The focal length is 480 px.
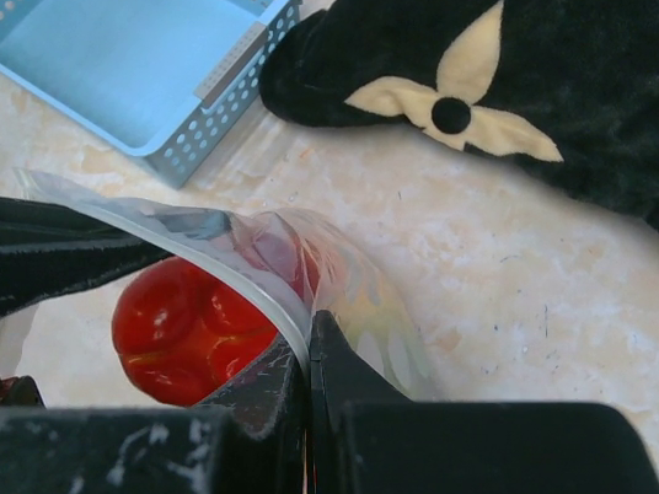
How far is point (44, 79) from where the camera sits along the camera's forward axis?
0.467 meters

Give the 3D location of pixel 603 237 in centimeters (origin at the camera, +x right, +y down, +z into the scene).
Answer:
(22.1, -0.7, 38.8)

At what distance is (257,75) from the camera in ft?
1.388

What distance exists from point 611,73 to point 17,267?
0.314m

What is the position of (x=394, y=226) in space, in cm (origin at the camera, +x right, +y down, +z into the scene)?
(5.4, -1.7, 40.2)

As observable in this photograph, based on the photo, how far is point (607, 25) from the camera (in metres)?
0.271

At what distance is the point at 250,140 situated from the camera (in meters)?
0.436

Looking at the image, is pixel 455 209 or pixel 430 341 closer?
pixel 430 341

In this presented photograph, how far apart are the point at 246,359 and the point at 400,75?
260 mm

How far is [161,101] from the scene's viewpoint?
0.450 metres

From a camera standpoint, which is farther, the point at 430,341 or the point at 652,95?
the point at 430,341

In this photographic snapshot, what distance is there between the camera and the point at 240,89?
40.9 cm

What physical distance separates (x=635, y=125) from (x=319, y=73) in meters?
0.217

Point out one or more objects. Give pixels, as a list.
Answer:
- zip-top bag [364,286]

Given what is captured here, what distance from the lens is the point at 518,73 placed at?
30.9 centimetres

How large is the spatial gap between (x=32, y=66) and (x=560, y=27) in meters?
0.474

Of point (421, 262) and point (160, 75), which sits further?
point (160, 75)

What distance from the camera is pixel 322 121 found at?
0.389 m
